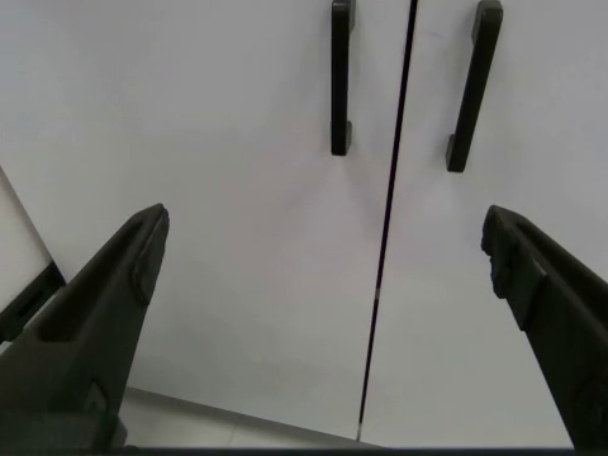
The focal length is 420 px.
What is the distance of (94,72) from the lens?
0.310 metres

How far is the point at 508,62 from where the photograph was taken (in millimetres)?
245

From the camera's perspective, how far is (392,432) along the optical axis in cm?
54.6

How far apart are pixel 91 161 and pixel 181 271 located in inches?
5.58

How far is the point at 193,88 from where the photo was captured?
30.0 centimetres

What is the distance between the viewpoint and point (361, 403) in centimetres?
52.4

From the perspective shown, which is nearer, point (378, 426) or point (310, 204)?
point (310, 204)

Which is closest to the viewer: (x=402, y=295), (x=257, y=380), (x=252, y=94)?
(x=252, y=94)

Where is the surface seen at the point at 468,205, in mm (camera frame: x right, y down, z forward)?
(123, -17, 312)

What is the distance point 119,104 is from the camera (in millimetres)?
323

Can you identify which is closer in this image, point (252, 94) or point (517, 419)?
point (252, 94)

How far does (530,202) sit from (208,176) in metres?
0.253

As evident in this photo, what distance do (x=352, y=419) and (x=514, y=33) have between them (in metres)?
0.494

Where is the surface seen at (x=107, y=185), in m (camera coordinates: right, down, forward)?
(-0.187, -0.040, 0.384)

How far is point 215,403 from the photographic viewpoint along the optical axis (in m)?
0.619

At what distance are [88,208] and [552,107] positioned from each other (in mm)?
410

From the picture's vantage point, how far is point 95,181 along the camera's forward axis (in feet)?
1.263

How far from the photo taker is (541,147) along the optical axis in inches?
10.74

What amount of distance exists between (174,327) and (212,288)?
110 mm

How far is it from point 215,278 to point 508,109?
12.15 inches

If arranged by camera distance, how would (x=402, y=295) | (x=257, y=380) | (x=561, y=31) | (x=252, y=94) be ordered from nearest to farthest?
1. (x=561, y=31)
2. (x=252, y=94)
3. (x=402, y=295)
4. (x=257, y=380)

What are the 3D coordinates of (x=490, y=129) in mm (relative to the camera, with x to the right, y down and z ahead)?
(123, -65, 272)

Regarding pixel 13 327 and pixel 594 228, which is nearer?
pixel 594 228
